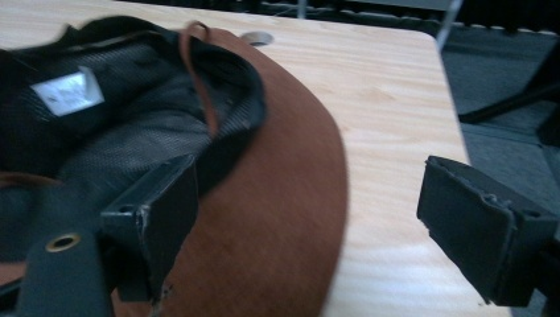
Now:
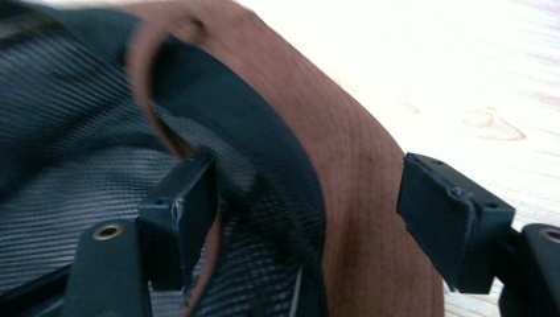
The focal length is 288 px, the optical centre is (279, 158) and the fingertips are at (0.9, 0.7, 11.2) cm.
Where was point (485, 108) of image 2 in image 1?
[371, 88]
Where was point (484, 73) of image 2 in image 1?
[369, 73]
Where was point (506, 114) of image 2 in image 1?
[383, 89]
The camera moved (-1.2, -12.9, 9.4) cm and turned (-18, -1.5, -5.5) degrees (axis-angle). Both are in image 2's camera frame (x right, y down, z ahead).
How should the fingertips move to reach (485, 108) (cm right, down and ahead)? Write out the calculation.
Match in image 1: (371, 88)
Lens distortion: small
Corrected for the turn = (371, 88) rotated by (18, 1.5, 5.5) degrees = (405, -9)
Parallax in y = -9 - 108 = -117 px
Pixels from centre = -9 - 158 = -167 px
Depth = (focal length * move down - pixels from centre * move ahead) / parallax = (288 * (-12.9) - (-167) * 9.4) / (-117) = (-3715.2 - (-1569.8)) / (-117) = -2145.4 / (-117) = 18.3 cm
Right of the camera = (x - centre x) * depth / focal length = (485 - 279) * 18.3 / 288 = 13.1 cm
Down from the camera = (y - centre y) * depth / focal length = (108 - 158) * 18.3 / 288 = -3.2 cm
Offset = (right, down, depth) - fingertips = (13.1, -3.2, 18.3) - (0.9, 0.7, 11.2) = (12.2, -3.9, 7.1) cm
Between the fingers? no
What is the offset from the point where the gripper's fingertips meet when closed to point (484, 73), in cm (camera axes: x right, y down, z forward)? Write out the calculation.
Match in image 1: (369, 73)
Lens distortion: small
Corrected for the turn = (369, 73) rotated by (18, 1.5, 5.5) degrees = (406, -29)
Parallax in y = -29 - 73 = -102 px
Pixels from centre = -29 - 158 = -187 px
Depth = (focal length * move down - pixels from centre * move ahead) / parallax = (288 * (-12.9) - (-187) * 9.4) / (-102) = (-3715.2 - (-1757.8)) / (-102) = -1957.4 / (-102) = 19.2 cm
Right of the camera = (x - centre x) * depth / focal length = (484 - 279) * 19.2 / 288 = 13.7 cm
Down from the camera = (y - centre y) * depth / focal length = (73 - 158) * 19.2 / 288 = -5.7 cm
Offset = (right, down, depth) - fingertips = (13.7, -5.7, 19.2) - (0.9, 0.7, 11.2) = (12.8, -6.4, 8.0) cm
Between the fingers? no
